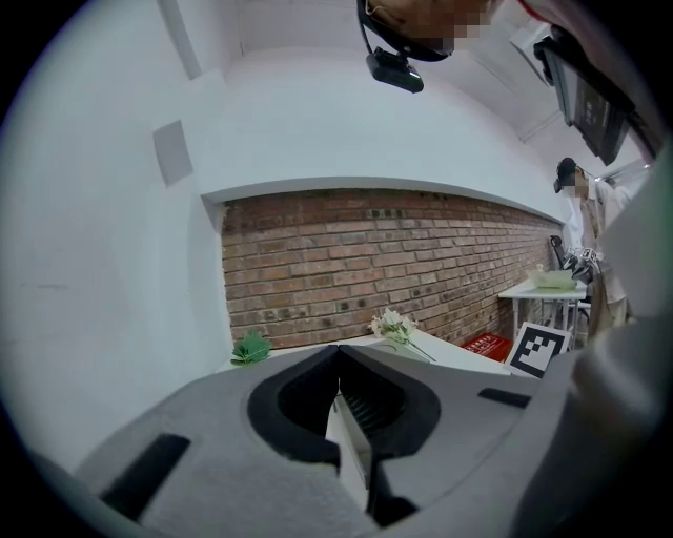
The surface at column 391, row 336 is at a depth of 55.9 cm.
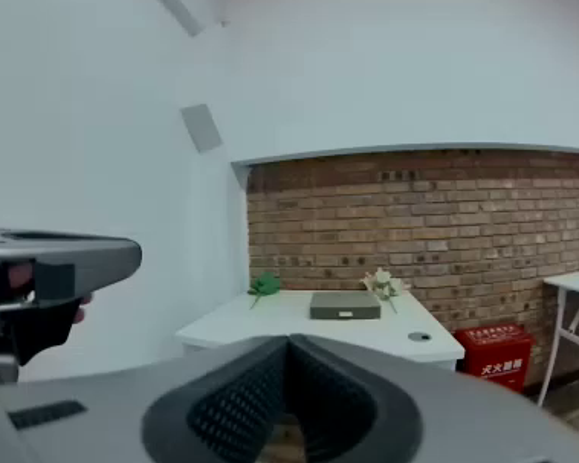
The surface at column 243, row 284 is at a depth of 117.8 cm.
